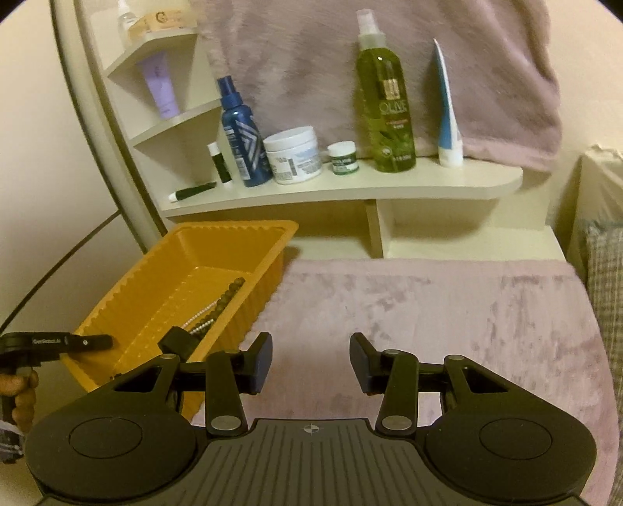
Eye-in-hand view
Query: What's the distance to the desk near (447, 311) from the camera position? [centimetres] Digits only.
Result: 24.9
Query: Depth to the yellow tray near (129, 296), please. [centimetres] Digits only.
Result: 33.0
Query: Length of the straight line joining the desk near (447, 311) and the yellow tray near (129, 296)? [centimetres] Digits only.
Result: 37.6
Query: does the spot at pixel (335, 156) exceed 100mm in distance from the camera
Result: yes
